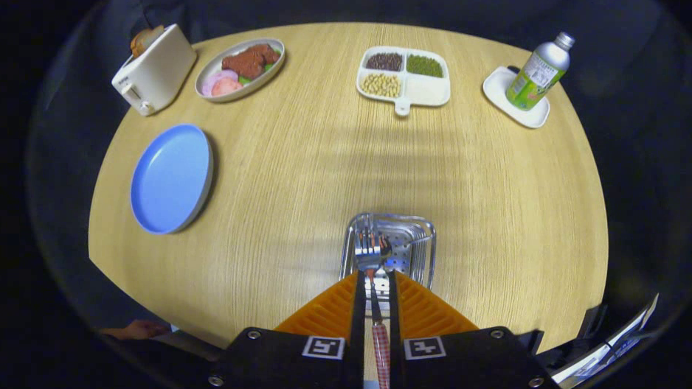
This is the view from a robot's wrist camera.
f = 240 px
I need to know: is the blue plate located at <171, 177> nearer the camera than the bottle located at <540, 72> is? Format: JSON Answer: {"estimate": false}
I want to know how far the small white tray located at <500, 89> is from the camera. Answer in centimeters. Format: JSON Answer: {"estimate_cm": 33}
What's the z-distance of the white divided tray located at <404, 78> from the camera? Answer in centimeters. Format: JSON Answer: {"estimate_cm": 35}
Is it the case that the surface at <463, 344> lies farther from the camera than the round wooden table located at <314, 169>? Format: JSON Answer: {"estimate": false}
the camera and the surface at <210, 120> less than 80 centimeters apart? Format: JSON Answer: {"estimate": true}
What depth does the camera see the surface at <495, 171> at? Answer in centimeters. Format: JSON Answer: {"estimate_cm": 30}
